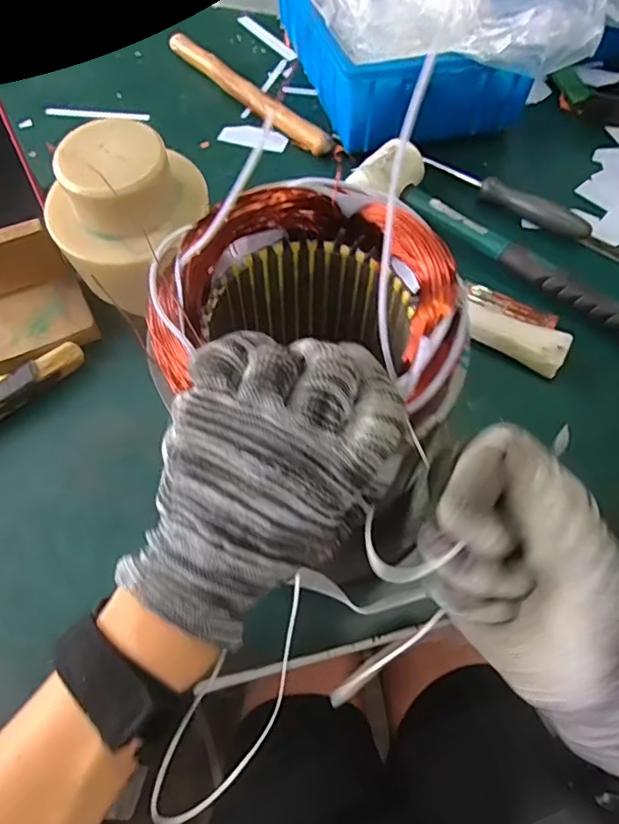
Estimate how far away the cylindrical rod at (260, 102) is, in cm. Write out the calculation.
Edge pixels: (168, 39), (331, 151)
Real span: about 20.9 cm
Span in pixels = sqrt((331 - 168)^2 + (151 - 39)^2) = 198 px
Focal length: about 550 px
Distance = focal length * real span / span in pixels = 550 * 20.9 / 198 = 58.1 cm
